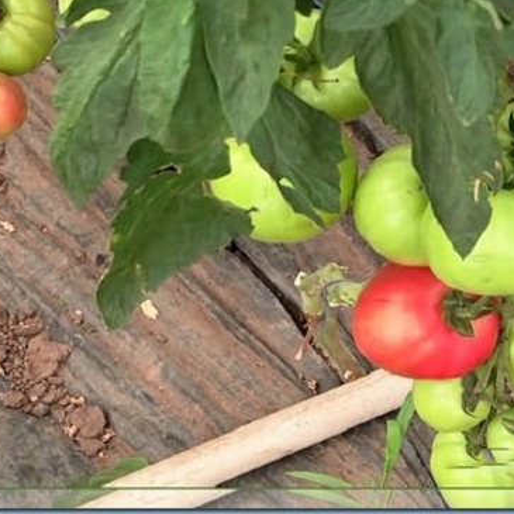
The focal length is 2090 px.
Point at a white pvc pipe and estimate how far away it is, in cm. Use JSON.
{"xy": [373, 396], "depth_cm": 120.9}
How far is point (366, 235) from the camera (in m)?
1.118
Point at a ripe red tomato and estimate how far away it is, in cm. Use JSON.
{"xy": [417, 326], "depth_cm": 114.0}
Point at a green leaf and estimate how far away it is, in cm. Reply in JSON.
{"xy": [431, 121], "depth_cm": 103.4}
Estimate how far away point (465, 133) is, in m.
1.023
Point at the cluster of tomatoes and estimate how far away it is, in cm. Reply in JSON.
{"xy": [487, 282], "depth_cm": 107.7}
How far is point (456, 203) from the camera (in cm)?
104.3
